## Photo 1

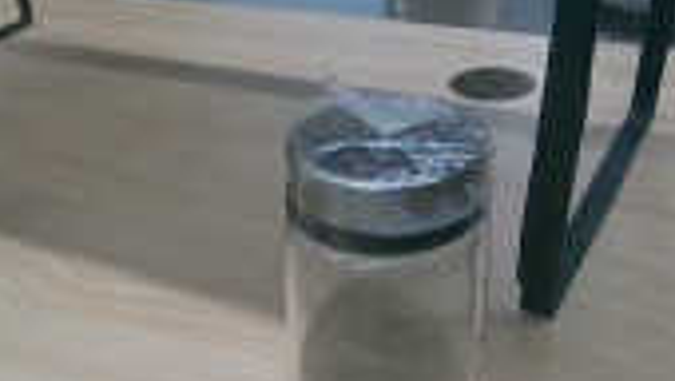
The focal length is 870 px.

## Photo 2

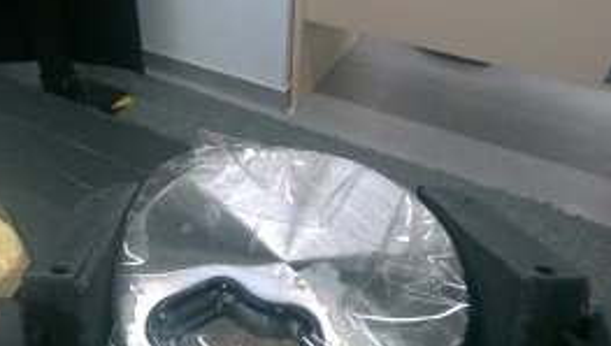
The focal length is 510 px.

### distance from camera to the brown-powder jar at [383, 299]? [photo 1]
Roughly 25.4cm from the viewpoint.

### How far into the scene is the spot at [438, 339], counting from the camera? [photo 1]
Looks like 26.5cm.

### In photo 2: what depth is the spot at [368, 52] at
I'd estimate 218.7cm.

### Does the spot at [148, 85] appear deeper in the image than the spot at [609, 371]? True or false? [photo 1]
True

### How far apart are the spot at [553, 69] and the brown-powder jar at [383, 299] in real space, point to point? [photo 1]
~10.4cm

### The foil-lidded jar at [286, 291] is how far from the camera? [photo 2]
7.8cm or so.

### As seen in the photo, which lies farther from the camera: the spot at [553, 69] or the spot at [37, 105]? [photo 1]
the spot at [37, 105]

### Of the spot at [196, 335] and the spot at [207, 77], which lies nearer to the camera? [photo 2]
Should be the spot at [196, 335].

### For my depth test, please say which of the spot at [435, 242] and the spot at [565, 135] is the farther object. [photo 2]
the spot at [565, 135]

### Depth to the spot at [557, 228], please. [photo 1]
Looks like 34.0cm.

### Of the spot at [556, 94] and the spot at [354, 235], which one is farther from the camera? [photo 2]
It would be the spot at [556, 94].

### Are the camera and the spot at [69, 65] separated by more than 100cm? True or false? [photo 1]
False

